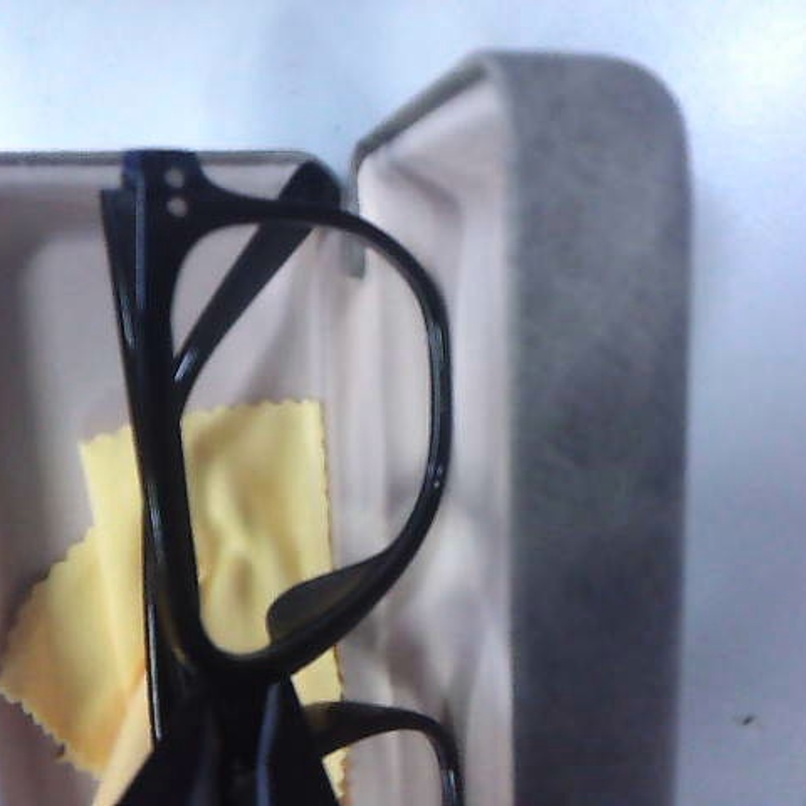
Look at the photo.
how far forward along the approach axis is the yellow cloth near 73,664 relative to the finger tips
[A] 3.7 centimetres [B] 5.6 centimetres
A
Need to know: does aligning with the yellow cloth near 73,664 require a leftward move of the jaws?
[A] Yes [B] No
A
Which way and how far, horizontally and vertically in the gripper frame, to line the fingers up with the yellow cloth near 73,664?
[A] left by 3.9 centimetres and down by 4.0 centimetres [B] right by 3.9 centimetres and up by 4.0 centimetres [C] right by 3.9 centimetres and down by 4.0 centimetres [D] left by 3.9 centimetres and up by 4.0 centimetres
A
